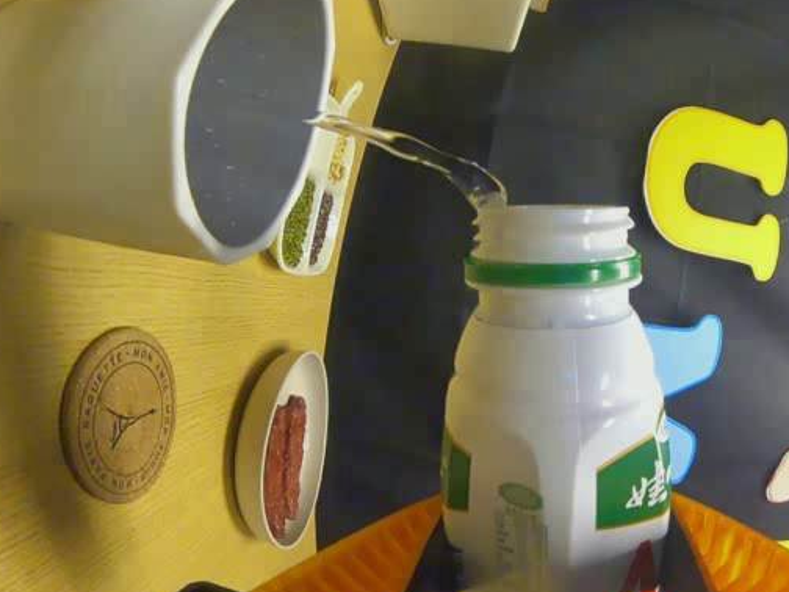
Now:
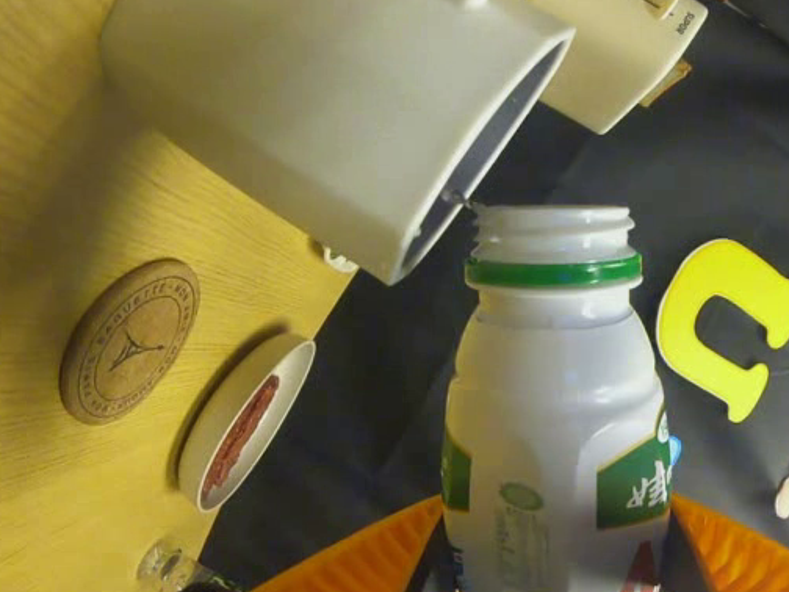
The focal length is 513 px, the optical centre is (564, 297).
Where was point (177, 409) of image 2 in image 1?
[210, 462]
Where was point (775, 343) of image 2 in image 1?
[773, 191]
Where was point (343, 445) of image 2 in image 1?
[407, 431]
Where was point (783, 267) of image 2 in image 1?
[751, 115]
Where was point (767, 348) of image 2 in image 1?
[767, 197]
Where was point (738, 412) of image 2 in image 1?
[763, 270]
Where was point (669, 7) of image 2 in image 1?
out of view
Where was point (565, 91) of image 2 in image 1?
[443, 23]
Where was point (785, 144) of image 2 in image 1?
[699, 2]
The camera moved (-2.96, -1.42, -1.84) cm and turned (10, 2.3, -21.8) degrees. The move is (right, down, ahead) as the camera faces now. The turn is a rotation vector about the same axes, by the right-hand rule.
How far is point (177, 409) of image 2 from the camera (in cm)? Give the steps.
Same point in image 1: (210, 462)
Lens distortion: too large to triangulate
Depth ≈ 24.4 cm
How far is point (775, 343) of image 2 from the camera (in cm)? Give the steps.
Same point in image 1: (773, 191)
Lens distortion: too large to triangulate
Depth ≈ 103.5 cm
